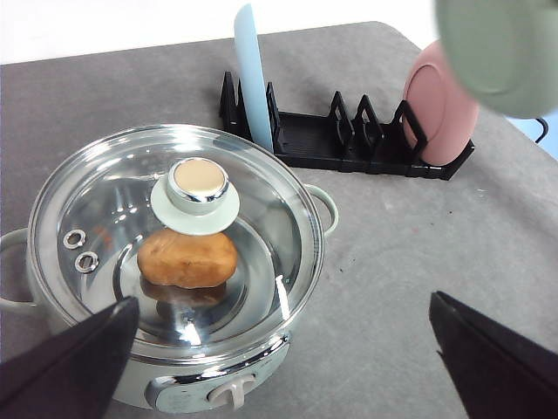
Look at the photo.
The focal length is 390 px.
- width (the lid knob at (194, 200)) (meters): 0.062
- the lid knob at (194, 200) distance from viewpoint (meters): 0.298
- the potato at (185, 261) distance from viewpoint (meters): 0.370
